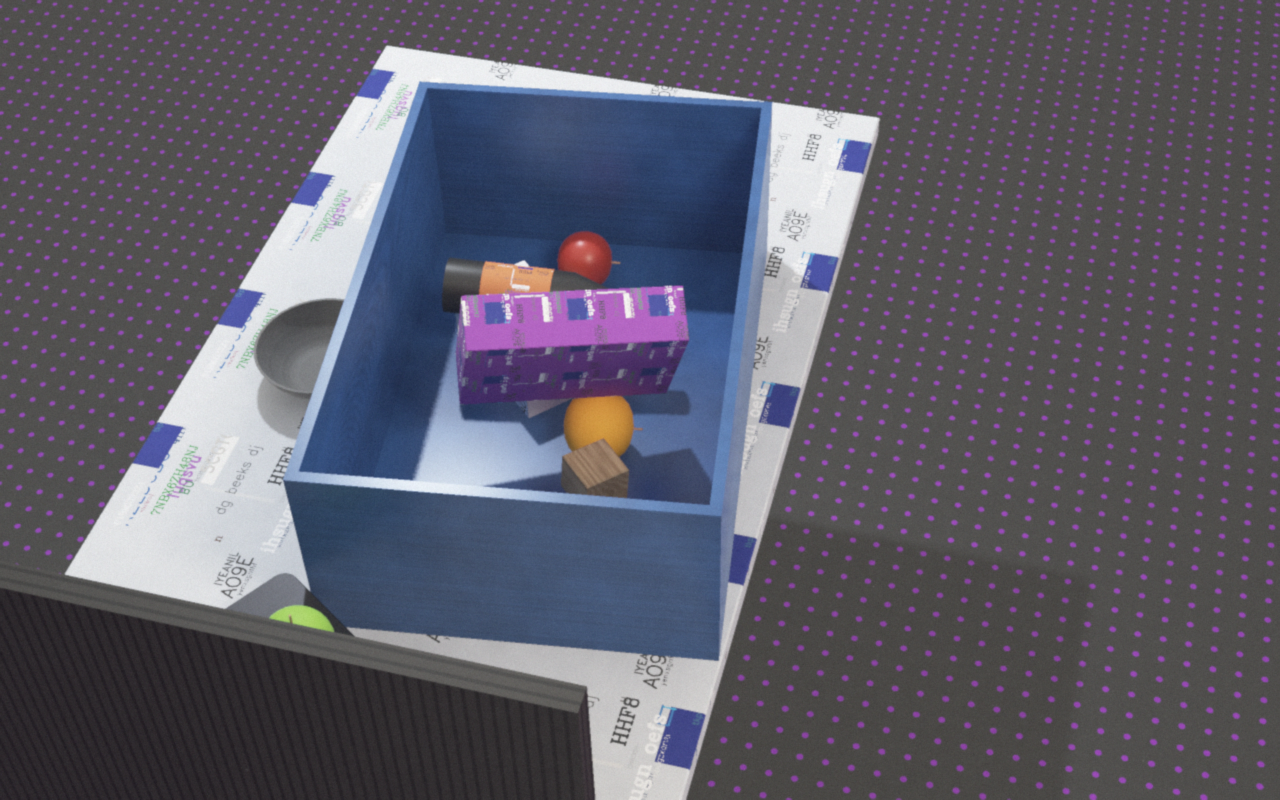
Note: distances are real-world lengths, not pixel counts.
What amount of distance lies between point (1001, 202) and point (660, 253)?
1.32 m

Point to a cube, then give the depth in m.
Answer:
(594, 471), 1.811 m

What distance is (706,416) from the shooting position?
2010mm

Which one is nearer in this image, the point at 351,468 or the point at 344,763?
the point at 344,763

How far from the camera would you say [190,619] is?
1160 mm

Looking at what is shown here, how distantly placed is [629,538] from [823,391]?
1.39 m

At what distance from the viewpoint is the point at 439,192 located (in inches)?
85.61

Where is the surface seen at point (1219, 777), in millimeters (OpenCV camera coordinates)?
(789, 514, 2505)

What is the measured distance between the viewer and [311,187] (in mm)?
2298

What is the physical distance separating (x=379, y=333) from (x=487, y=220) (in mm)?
317

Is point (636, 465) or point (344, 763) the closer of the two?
point (344, 763)

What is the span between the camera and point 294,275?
218.7cm

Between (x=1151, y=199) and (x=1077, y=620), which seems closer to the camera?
(x=1077, y=620)

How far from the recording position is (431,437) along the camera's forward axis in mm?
1998

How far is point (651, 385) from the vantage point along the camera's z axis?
190.7 centimetres

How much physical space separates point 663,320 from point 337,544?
14.95 inches

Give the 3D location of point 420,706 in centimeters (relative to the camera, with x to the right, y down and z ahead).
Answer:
(-13.7, 19.1, 114.8)

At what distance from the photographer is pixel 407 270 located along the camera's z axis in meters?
2.04
